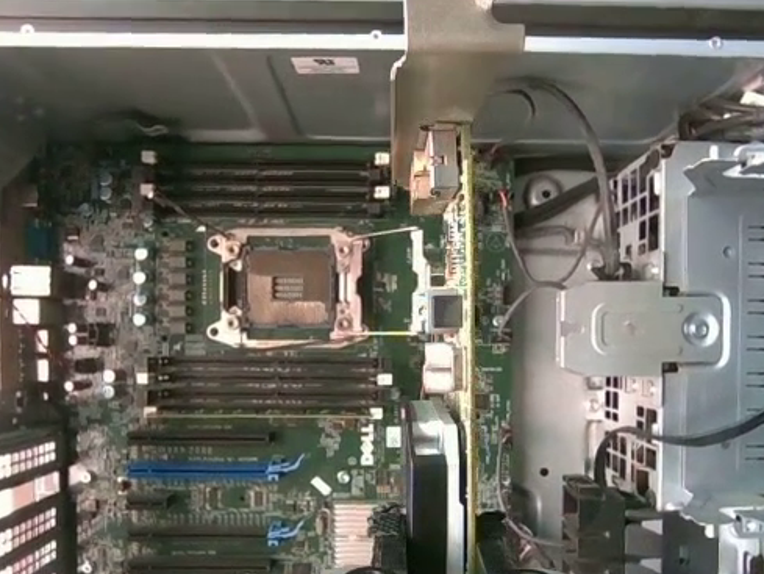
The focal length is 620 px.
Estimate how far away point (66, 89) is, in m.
0.315
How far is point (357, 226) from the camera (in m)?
0.394
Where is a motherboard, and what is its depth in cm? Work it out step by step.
Location: (261, 299)
Endpoints: (66, 400), (508, 356)
Size in the image = √((508 - 66)² + (400 - 356)²) = 444 px
Actual size ≈ 28.5 cm
Distance = focal length · actual size / size in the image = 620 · 28.5 / 444 = 39.8 cm
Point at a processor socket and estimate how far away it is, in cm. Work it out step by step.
Location: (289, 279)
Endpoints: (221, 287), (357, 287)
Size in the image = 357 - 221 = 136 px
Actual size ≈ 8.7 cm
Distance = focal length · actual size / size in the image = 620 · 8.7 / 136 = 39.7 cm
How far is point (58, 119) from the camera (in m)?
0.352
